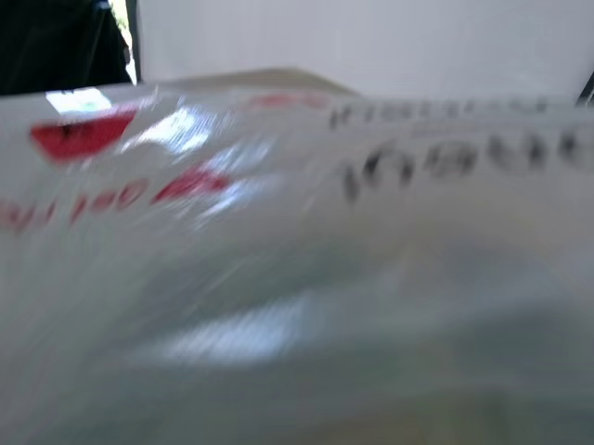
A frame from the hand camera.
Prompt: Camera distance of the point at <472, 420>? [inches]
Response: 5.6in

Prompt: what depth is the point at <193, 388> at
[inches]
Response: 5.8in

Prompt: Can you tell how far the point at <204, 399> is from the camera? [inches]
Response: 5.7in

Prompt: Work out how far the point at <393, 350> is from the camera's viewpoint. [inches]
Response: 6.4in

Prompt: Tell me the distance from the viewpoint to the point at <180, 390>. [inches]
Response: 5.8in

